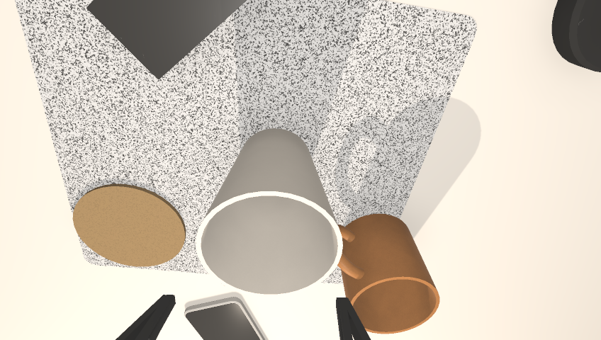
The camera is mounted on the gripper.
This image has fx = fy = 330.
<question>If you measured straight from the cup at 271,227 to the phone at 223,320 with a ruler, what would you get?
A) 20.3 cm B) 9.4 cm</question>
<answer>A) 20.3 cm</answer>
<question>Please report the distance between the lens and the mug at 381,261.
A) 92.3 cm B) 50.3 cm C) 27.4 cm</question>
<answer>C) 27.4 cm</answer>
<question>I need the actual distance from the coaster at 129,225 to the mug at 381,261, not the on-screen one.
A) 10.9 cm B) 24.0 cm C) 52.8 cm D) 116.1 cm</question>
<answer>B) 24.0 cm</answer>
